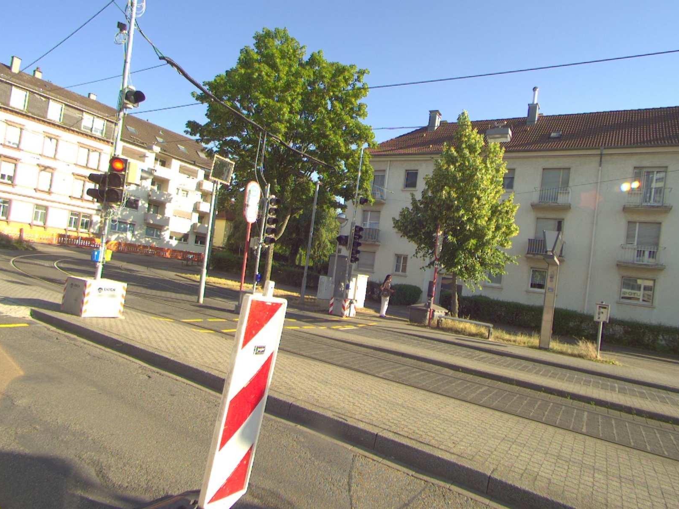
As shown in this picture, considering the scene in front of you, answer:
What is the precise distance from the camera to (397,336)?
41.0 feet

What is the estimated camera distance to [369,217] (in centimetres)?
3084

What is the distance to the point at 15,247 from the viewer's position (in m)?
25.4

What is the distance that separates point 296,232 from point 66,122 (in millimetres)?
26133

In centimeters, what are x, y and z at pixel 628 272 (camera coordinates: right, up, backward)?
(1547, -96, -2166)

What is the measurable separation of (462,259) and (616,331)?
9690mm

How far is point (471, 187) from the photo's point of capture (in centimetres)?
1435

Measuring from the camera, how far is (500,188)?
1525cm

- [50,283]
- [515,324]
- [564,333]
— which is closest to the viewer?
[50,283]

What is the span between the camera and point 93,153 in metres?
46.4

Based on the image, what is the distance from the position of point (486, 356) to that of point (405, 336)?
2.56m

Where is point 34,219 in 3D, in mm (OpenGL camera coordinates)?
(-29744, 3304, -42634)

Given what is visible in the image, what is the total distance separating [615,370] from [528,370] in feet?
9.58

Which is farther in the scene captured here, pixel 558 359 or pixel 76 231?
pixel 76 231

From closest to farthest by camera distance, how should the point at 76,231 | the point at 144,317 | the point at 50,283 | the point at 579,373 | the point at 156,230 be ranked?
1. the point at 144,317
2. the point at 579,373
3. the point at 50,283
4. the point at 76,231
5. the point at 156,230

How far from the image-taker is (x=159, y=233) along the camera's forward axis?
5303cm

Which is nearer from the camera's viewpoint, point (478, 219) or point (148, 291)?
point (478, 219)

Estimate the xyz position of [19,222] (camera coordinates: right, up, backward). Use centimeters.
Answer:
(-3035, 289, -4153)

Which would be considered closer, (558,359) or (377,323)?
(558,359)

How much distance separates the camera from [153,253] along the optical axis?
45630 mm

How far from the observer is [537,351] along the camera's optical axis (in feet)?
39.7

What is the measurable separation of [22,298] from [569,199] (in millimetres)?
24801

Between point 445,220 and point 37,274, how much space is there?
14295mm
